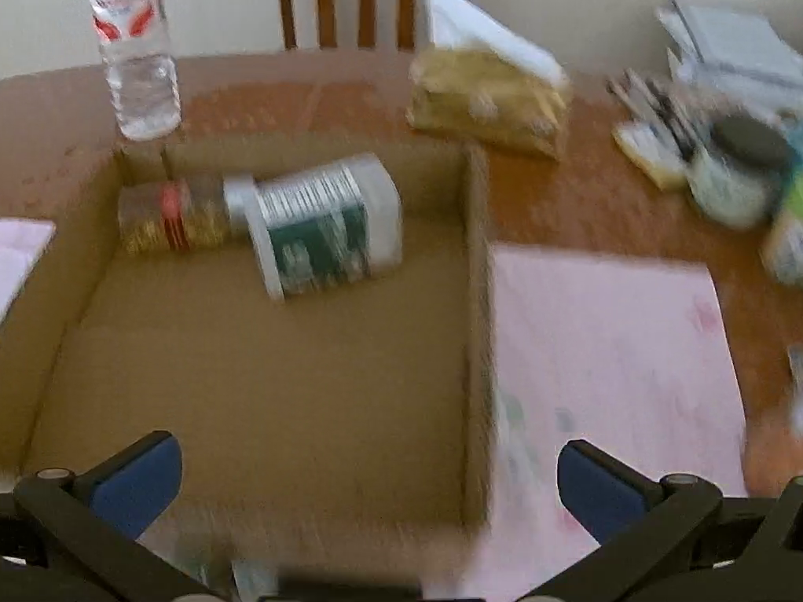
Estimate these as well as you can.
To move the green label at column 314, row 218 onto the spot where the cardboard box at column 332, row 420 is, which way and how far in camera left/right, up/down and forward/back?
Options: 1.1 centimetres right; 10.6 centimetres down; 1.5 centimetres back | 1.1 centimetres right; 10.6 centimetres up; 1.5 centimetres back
1.1 centimetres right; 10.6 centimetres down; 1.5 centimetres back

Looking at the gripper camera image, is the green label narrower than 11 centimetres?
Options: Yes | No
Yes

